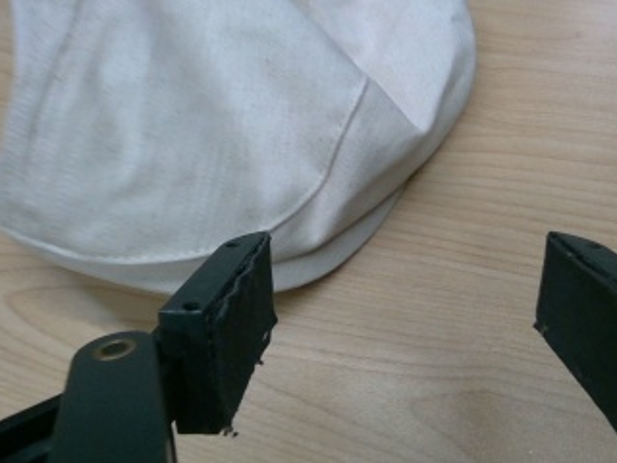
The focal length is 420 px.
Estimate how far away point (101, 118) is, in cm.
11.5
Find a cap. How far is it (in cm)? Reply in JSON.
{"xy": [222, 124], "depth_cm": 13.3}
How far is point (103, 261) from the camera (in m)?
0.118
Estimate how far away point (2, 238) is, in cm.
16.7
